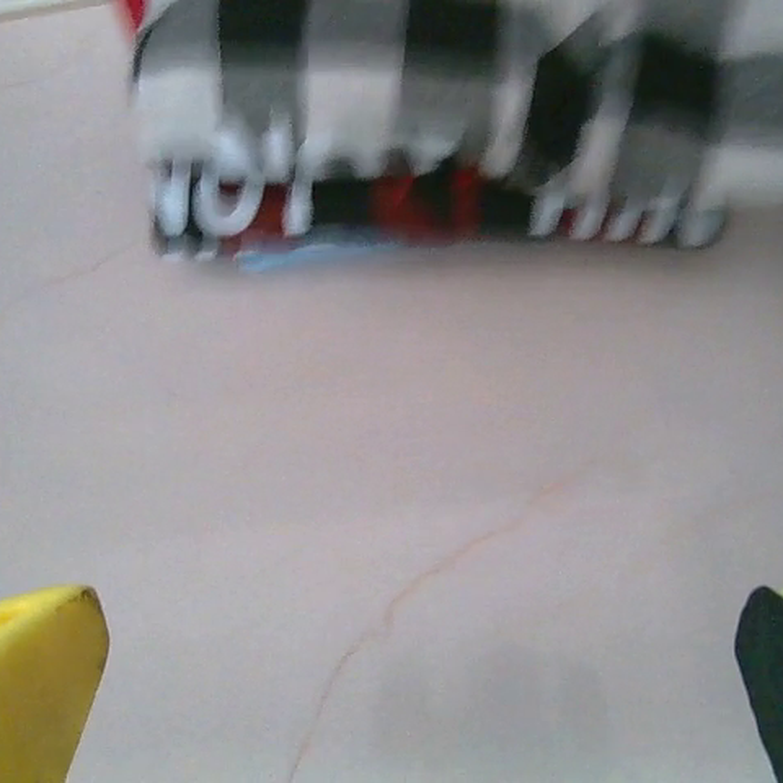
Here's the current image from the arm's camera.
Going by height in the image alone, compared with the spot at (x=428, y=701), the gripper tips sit higher.
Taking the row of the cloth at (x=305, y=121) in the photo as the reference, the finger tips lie below it.
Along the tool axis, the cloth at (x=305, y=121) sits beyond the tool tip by 20.3 cm.
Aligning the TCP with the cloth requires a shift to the left.
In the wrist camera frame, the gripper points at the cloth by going up.
